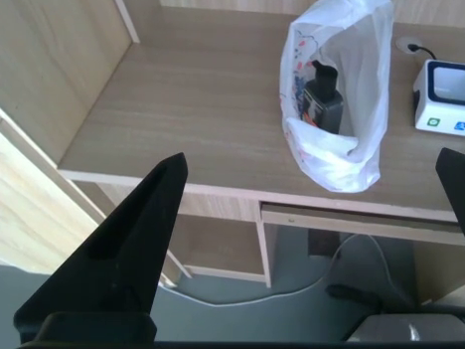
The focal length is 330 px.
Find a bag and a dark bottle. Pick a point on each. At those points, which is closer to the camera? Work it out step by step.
Bag: pixel (341, 34), depth ≈ 62.8 cm
Dark bottle: pixel (323, 98), depth ≈ 47.6 cm
Compare the depths: 47.6 < 62.8
Closer to the camera: dark bottle
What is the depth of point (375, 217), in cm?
58.4
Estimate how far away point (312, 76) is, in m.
0.610
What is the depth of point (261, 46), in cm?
70.3
